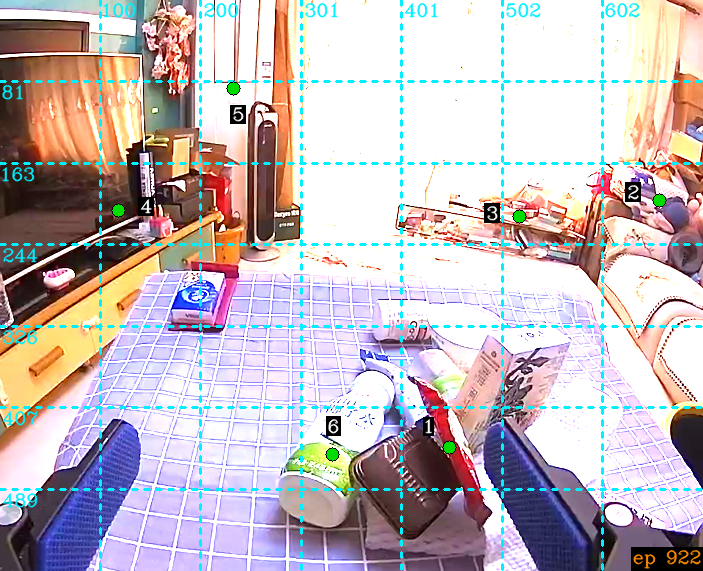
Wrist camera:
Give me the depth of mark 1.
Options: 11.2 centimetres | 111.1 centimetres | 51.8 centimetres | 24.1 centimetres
24.1 centimetres
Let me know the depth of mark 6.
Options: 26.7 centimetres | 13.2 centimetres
26.7 centimetres
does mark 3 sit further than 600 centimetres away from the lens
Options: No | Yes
No
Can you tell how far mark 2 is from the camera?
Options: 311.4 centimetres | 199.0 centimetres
199.0 centimetres
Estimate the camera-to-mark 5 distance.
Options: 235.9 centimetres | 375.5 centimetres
235.9 centimetres
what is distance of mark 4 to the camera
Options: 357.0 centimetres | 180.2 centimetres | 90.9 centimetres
180.2 centimetres
